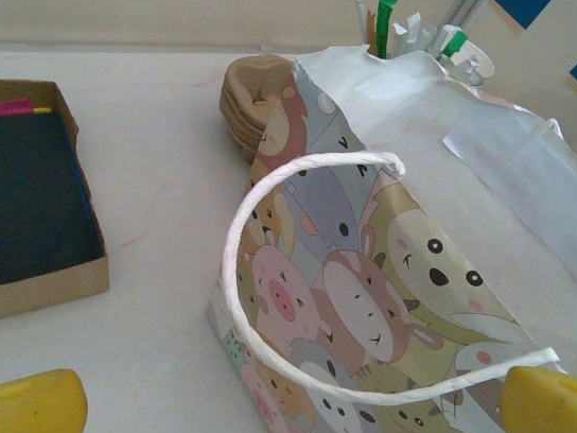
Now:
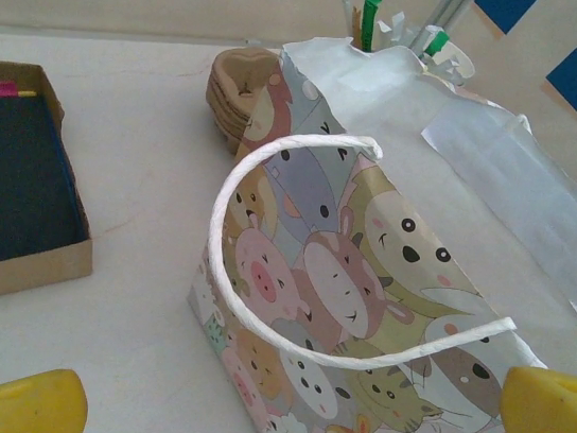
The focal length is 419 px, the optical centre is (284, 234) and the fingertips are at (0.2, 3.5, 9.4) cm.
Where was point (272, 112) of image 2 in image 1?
[287, 127]
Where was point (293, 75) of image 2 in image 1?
[308, 88]
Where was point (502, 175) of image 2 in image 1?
[531, 183]
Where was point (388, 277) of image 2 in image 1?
[414, 300]
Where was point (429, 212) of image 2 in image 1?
[453, 224]
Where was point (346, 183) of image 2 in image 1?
[366, 200]
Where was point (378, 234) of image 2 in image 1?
[402, 254]
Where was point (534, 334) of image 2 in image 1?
[569, 351]
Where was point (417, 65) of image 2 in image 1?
[437, 70]
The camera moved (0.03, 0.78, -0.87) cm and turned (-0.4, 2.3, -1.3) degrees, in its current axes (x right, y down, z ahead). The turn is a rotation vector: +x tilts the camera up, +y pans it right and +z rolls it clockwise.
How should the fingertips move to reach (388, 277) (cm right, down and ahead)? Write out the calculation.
Same point in image 1: (414, 300)
Lens distortion: small
Corrected for the turn = (414, 300) rotated by (0.4, -2.3, 1.3) degrees = (394, 299)
Disparity in y = 299 − 277 = 22 px
Pixels from centre = 299 − 234 = 65 px
Depth = (focal length × move down − pixels from centre × move ahead) / disparity = (419 × 0.78 − 65 × (-0.87)) / 22 = (326.82 − (-56.55)) / 22 = 383.37 / 22 = 17.4 cm
Right of the camera = (x − centre x) × depth / focal length = (388 − 284) × 17.4 / 419 = 4.3 cm
Down from the camera = (y − centre y) × depth / focal length = (277 − 234) × 17.4 / 419 = 1.8 cm
From the fingertips = (right, down, depth) − fingertips = (4.3, 1.8, 17.4) − (0.2, 3.5, 9.4) = (4.1, -1.7, 8.0) cm
Between the fingers? no
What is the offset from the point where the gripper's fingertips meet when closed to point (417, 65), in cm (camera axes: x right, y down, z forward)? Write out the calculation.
Same point in image 1: (437, 70)
Lens distortion: small
Corrected for the turn = (437, 70) rotated by (0.4, -2.3, 1.3) degrees = (422, 72)
Disparity in y = 72 − 65 = 7 px, too small to triangulate
Estimated depth ≈ 23.9 cm
Right of the camera ≈ 7.6 cm
Down from the camera ≈ -9.8 cm
From the fingertips = (right, down, depth) − fingertips = (7.6, -9.8, 23.9) − (0.2, 3.5, 9.4) = (7.4, -13.3, 14.5) cm
Between the fingers? no
